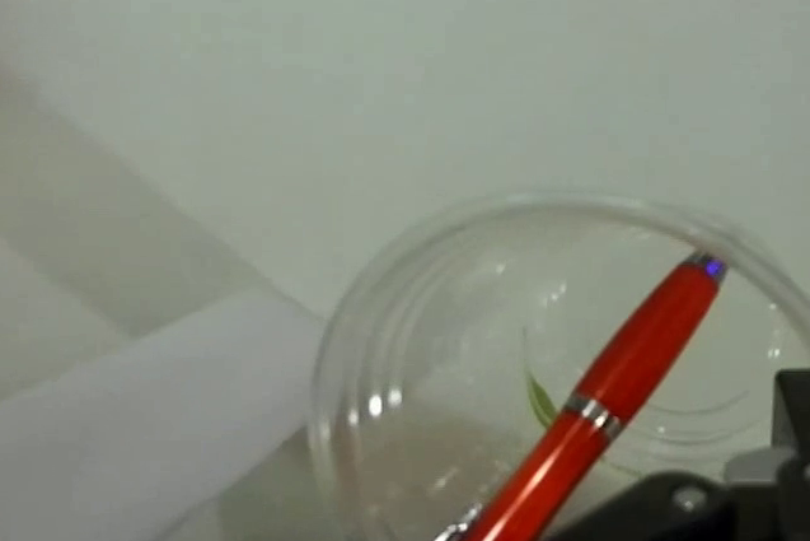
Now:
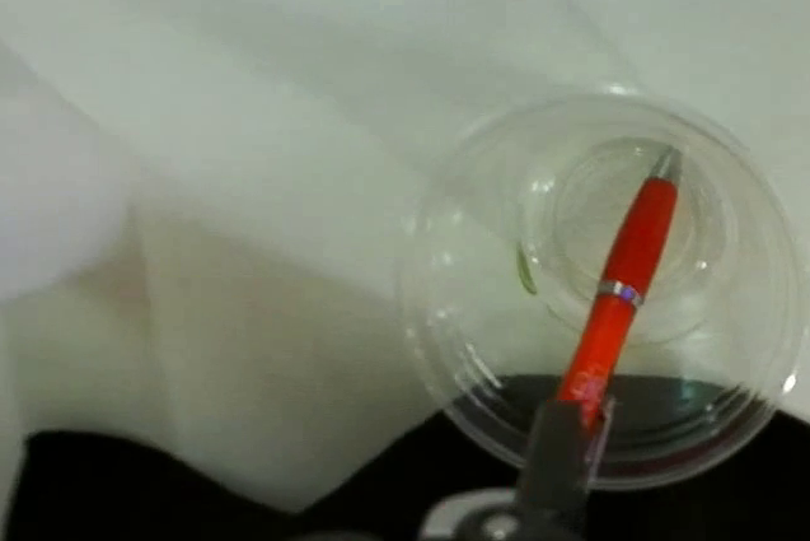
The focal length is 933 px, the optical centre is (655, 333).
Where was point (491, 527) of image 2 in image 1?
on the gripper
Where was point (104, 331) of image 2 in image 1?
[300, 480]
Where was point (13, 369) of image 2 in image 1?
[218, 514]
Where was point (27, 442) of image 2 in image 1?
out of view
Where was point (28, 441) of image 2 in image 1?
out of view
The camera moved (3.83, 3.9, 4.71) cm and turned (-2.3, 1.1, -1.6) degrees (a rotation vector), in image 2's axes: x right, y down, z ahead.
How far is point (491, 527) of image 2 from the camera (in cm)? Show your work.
Match in image 1: it moves with the camera, so can't triangulate
Depth ≈ 11.4 cm
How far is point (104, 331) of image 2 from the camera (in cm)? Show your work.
Match in image 1: (300, 480)
Lens distortion: small
Without the rotation = (300, 480) rotated by (2.3, -1.1, 1.6) degrees = (278, 433)
Shift in x = 278 − 104 = 174 px
Pixels from centre = 278 − 655 = -377 px
Depth = (focal length × move right − pixels from centre × move ahead) / shift = (933 × 3.83 − (-377) × 4.71) / 174 = (3573.39 − (-1775.67)) / 174 = 5349.06 / 174 = 30.7 cm
